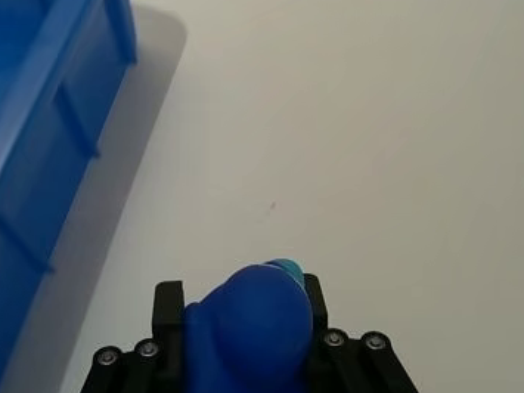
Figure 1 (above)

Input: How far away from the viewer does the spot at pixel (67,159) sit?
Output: 0.198 metres
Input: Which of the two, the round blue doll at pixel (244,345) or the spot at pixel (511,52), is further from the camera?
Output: the spot at pixel (511,52)
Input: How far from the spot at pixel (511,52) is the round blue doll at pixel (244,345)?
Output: 0.189 metres
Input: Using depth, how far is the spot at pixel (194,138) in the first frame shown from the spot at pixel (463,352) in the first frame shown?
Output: 0.124 metres
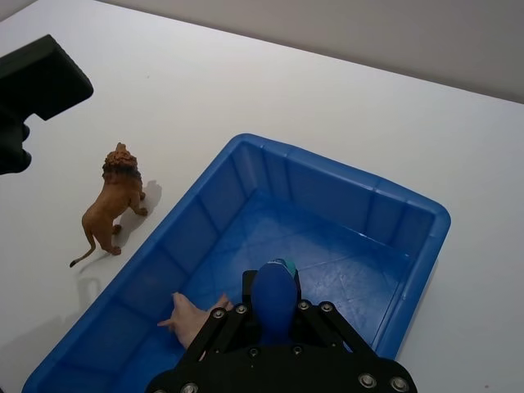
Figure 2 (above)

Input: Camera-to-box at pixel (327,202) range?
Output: 0.274 metres
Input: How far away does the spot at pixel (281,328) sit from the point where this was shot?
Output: 0.144 metres
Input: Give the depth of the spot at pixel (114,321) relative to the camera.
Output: 0.229 metres
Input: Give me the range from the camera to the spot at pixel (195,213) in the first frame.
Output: 0.217 metres
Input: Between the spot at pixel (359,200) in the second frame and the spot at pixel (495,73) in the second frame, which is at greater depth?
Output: the spot at pixel (495,73) in the second frame
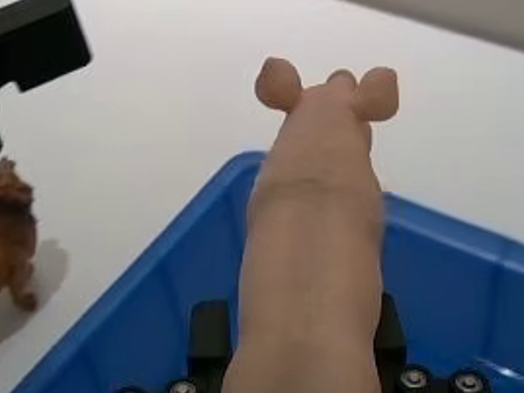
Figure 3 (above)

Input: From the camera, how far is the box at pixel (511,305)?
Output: 0.308 metres
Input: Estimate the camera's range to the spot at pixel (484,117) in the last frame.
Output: 0.457 metres
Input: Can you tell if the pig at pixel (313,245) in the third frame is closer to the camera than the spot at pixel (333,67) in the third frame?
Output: yes
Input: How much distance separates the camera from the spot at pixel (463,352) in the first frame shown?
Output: 0.203 metres
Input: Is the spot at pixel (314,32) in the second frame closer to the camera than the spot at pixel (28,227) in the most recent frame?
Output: no
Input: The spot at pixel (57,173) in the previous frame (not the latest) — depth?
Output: 0.392 metres
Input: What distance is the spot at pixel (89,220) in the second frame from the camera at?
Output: 0.286 metres
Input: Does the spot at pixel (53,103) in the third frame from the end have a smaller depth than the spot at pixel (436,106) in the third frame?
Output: yes
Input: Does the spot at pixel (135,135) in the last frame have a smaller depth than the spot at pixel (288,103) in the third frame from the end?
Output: no
